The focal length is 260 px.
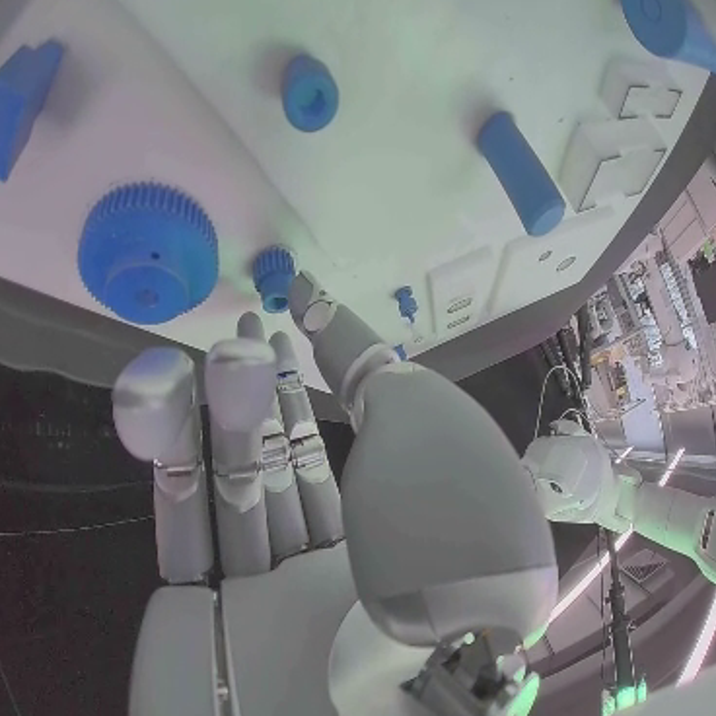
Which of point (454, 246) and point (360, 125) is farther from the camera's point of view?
point (454, 246)

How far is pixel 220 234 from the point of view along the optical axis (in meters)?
0.102

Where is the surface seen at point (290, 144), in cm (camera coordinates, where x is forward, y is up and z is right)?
(7.1, 5.3, -2.0)

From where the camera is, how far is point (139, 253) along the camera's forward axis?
0.071 metres

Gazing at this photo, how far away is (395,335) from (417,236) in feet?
0.440

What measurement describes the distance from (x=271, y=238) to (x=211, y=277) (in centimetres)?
3.1

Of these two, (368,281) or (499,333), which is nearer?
(368,281)

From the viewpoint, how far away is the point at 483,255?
17.4 centimetres

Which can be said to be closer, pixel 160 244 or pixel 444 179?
pixel 160 244

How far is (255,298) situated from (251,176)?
0.071 metres

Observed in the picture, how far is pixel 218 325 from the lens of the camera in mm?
157

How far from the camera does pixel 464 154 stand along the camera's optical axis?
0.090 meters

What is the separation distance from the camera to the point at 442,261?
17.3 cm

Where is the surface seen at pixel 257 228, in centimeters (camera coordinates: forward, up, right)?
(10.8, 4.7, -4.4)

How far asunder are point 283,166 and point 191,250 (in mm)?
44

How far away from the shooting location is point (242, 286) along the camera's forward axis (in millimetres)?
136

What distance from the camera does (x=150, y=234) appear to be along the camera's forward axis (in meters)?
0.072
